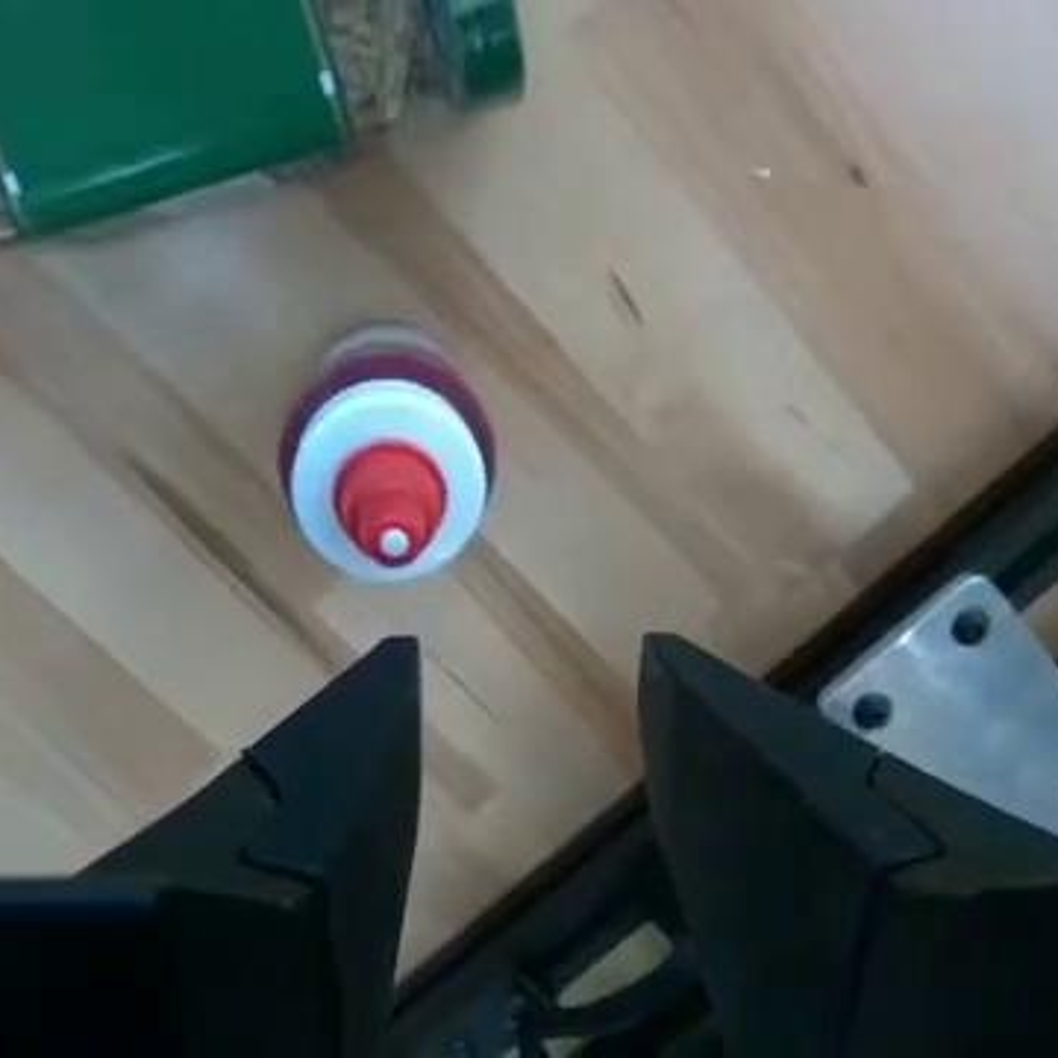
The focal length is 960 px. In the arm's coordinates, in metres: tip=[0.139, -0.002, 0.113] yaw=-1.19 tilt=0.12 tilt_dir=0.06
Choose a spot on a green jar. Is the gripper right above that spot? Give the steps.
Green jar: at (201, 89)
Spot straight below the gripper: (481, 475)
Gap right in the picture ≈ -0.051 m
Gap up in the picture ≈ 0.077 m
Picture right, in the arm's axes = (cos(yaw), sin(yaw)) = (cos(-1.19), sin(-1.19)) = (0.372, -0.928)
Picture up, in the arm's axes = (-sin(yaw), cos(yaw)) = (0.928, 0.372)
Move = gap right * picture right + gap up * picture up = -0.051 * (0.372, -0.928) + 0.077 * (0.928, 0.372) = (0.052, 0.076) m
New position = tip + move = (0.139, -0.002) + (0.052, 0.076) = (0.191, 0.074) m
Length of the move = sqrt(0.052^2 + 0.076^2) = 0.092 m
Lined up (within 0.02 m)? 0.092 >= 0.02, so no
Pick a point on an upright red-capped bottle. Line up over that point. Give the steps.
Upright red-capped bottle: at (386, 489)
Spot straight below the gripper: (481, 475)
Gap right in the picture ≈ -0.020 m
Gap up in the picture ≈ 0.011 m
Picture right, in the arm's axes = (cos(yaw), sin(yaw)) = (cos(-1.19), sin(-1.19)) = (0.372, -0.928)
Picture up, in the arm's axes = (-sin(yaw), cos(yaw)) = (0.928, 0.372)
Move = gap right * picture right + gap up * picture up = -0.020 * (0.372, -0.928) + 0.011 * (0.928, 0.372) = (0.003, 0.023) m
New position = tip + move = (0.139, -0.002) + (0.003, 0.023) = (0.142, 0.021) m
Length of the move = sqrt(0.003^2 + 0.023^2) = 0.023 m
Already lined up (within 0.02 m)? 0.023 >= 0.02, so no
